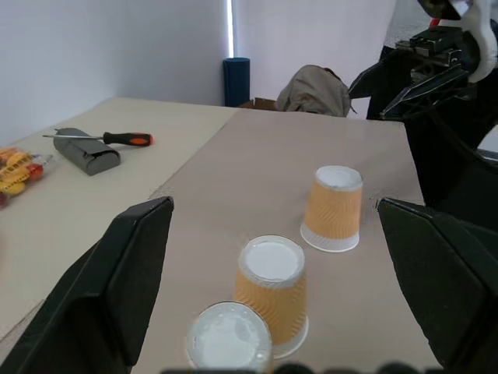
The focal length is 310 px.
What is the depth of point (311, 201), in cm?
35.0
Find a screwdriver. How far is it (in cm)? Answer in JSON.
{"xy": [137, 139], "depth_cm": 59.4}
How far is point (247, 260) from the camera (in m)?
0.237
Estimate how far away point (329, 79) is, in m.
1.249
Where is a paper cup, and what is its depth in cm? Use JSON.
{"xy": [270, 284], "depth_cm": 22.0}
